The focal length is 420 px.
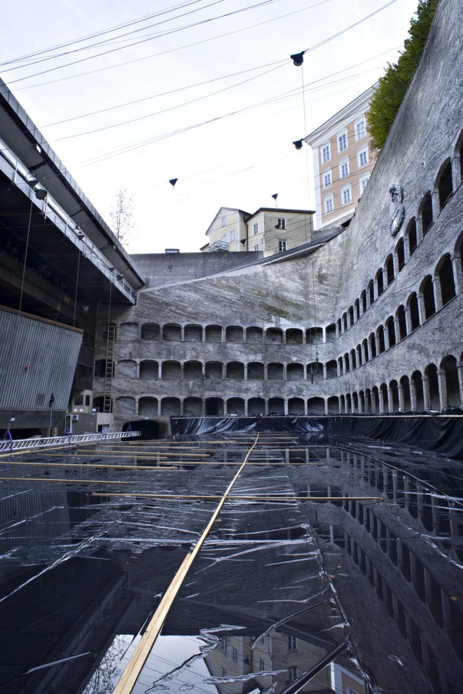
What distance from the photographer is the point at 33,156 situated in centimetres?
1875

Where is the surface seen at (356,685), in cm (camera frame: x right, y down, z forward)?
(60, 163, 204)

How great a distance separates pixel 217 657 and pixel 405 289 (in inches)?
806

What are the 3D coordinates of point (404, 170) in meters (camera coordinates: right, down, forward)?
(8.51, -8.66, 20.83)

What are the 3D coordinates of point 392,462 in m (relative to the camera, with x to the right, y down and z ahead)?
(4.11, 2.96, 10.80)

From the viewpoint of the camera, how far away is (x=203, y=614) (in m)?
2.75

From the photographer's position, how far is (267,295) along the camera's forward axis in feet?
122

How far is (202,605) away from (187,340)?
3329 cm

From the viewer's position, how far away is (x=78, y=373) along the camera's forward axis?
3091cm

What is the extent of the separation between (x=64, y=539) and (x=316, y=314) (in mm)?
34279

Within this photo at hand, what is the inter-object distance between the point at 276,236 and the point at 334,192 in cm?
748

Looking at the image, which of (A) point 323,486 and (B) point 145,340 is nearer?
(A) point 323,486

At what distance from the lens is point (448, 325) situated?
1567cm

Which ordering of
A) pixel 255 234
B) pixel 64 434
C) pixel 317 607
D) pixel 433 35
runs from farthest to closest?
pixel 255 234
pixel 64 434
pixel 433 35
pixel 317 607

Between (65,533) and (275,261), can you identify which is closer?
(65,533)

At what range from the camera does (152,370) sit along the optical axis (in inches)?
1423

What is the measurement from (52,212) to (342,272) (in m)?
25.0

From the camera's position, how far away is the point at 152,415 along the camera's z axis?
1337 inches

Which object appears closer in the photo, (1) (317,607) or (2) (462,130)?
(1) (317,607)

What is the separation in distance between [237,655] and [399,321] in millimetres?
21607

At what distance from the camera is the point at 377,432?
1870 centimetres

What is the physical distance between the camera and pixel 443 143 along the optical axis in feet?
53.3

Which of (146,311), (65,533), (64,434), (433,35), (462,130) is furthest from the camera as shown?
(146,311)
